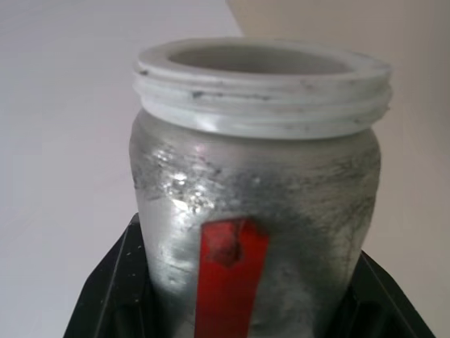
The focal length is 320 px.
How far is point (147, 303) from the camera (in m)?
0.062
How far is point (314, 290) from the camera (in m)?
0.058
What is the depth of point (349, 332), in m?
0.064
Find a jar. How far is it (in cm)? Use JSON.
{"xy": [254, 242], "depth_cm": 5.3}
